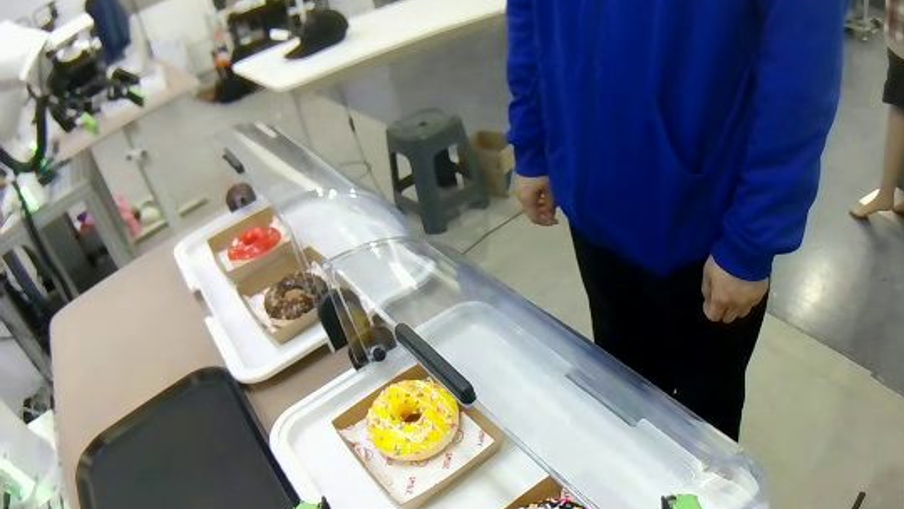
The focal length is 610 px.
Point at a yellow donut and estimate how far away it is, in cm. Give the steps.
Position in the image: (414, 417)
Endpoints: (367, 421), (459, 421)
Size in the image = 459 - 367 = 92 px
Physical size ≈ 9.5 cm
Depth = focal length × physical size / size in the image = 610 × 9.5 / 92 = 63.0 cm
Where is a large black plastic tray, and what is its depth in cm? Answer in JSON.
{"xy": [188, 499], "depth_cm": 58.2}
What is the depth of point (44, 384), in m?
1.745
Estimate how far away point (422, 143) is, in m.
2.452
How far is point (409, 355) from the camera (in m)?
0.680
